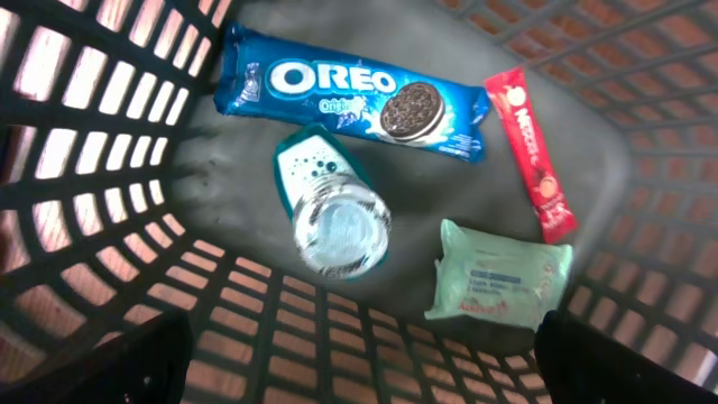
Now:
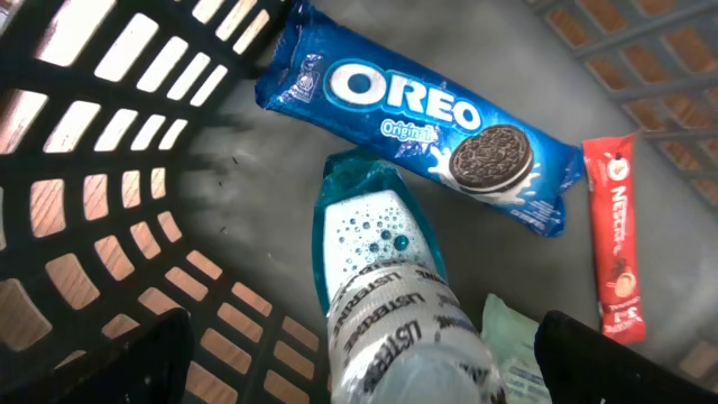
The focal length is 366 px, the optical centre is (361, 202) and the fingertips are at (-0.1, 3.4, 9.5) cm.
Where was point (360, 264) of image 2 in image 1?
[307, 186]
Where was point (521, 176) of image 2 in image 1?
[438, 119]
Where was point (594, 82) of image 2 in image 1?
[478, 33]
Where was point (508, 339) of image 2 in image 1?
[465, 250]
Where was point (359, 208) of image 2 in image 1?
[298, 150]
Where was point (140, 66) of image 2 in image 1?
[127, 100]
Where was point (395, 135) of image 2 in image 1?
[332, 110]
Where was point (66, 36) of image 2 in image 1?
[77, 89]
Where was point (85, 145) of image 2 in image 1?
[101, 167]
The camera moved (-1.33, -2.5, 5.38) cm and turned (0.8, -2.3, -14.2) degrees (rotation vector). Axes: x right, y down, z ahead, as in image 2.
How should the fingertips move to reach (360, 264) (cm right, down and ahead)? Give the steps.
Match in image 1: (307, 186)
Lens distortion: small
Corrected for the turn = (307, 186) rotated by (-0.8, 2.3, 14.2) degrees = (327, 180)
Shift in y = 180 - 264 = -84 px
Pixels from centre = 180 - 202 = -22 px
Depth = (focal length · move down - pixels from centre · move ahead) / shift = (366 · (-2.5) - (-22) · 5.38) / (-84) = (-915 - (-118.36)) / (-84) = -796.64 / (-84) = 9.5 cm
Right of the camera = (x - centre x) · depth / focal length = (360 - 361) · 9.5 / 366 = 0.0 cm
Down from the camera = (y - centre y) · depth / focal length = (264 - 202) · 9.5 / 366 = 1.6 cm
From the fingertips = (right, down, depth) - fingertips = (0.0, 1.6, 9.5) - (-0.1, 3.4, 9.5) = (0.1, -1.8, 0.0) cm
If I closed now, would that point be between the fingertips? maybe
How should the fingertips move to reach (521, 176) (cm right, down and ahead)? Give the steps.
Match in image 1: (438, 119)
Lens distortion: small
Corrected for the turn = (438, 119) rotated by (-0.8, 2.3, 14.2) degrees = (471, 147)
Shift in x = 471 - 521 = -50 px
Pixels from centre = 471 - 361 = 110 px
Depth = (focal length · move right - pixels from centre · move ahead) / shift = (366 · (-1.33) - 110 · 5.38) / (-50) = (-486.78 - 591.8) / (-50) = -1078.58 / (-50) = 21.6 cm
Right of the camera = (x - centre x) · depth / focal length = (521 - 361) · 21.6 / 366 = 9.4 cm
Down from the camera = (y - centre y) · depth / focal length = (176 - 202) · 21.6 / 366 = -1.5 cm
From the fingertips = (right, down, depth) - fingertips = (9.4, -1.5, 21.6) - (-0.1, 3.4, 9.5) = (9.5, -4.9, 12.1) cm
If I closed now, would that point be between the fingertips? no
